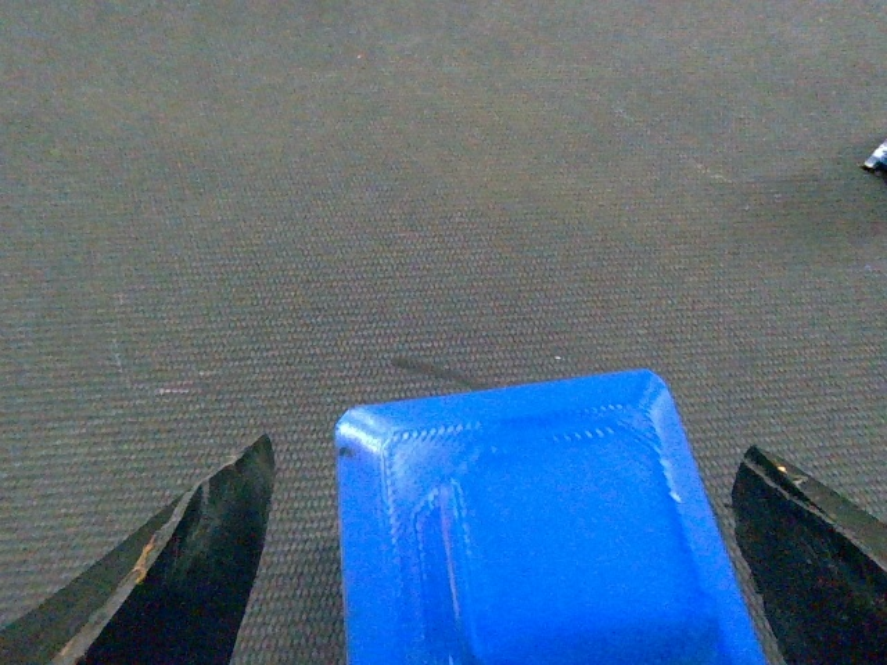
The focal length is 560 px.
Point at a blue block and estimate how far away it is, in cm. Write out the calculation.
Position in the image: (528, 525)
Edge pixels: (340, 536), (713, 517)
Size in the image = √((713 - 340)² + (536 - 517)²) = 373 px
Physical size ≈ 5.0 cm
Depth = focal length × physical size / size in the image = 560 × 5.0 / 373 = 7.5 cm
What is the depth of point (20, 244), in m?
0.175
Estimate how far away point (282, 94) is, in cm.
21.8
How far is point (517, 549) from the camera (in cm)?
6.9
